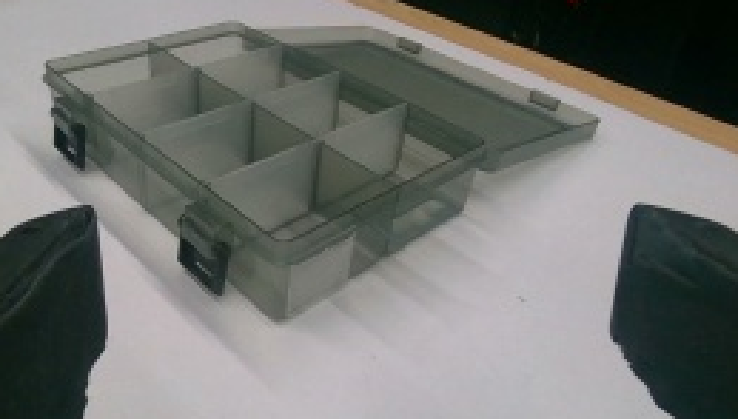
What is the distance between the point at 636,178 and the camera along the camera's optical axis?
0.379 m

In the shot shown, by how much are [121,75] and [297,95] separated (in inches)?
4.21

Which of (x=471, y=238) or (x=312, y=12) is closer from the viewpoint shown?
(x=471, y=238)

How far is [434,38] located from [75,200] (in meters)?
0.353

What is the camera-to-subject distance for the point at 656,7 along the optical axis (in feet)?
5.976

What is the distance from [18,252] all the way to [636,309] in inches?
3.31

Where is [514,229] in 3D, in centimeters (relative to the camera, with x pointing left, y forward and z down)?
(-7.1, 31.8, 1.0)

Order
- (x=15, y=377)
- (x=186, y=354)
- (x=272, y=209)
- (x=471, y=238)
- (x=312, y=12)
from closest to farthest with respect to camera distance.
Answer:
(x=15, y=377), (x=186, y=354), (x=272, y=209), (x=471, y=238), (x=312, y=12)

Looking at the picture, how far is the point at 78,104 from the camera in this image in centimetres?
29.3

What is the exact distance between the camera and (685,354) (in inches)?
3.29

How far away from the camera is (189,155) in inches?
11.41

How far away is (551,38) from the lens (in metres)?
2.133

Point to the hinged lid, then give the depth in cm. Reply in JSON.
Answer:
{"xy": [463, 104], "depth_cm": 42.0}

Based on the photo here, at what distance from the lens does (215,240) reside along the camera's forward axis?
232mm

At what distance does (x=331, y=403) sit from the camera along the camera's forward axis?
0.216 metres

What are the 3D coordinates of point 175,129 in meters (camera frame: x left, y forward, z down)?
(0.089, 0.276, -0.037)

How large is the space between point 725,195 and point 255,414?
0.304m

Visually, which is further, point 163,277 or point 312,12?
point 312,12
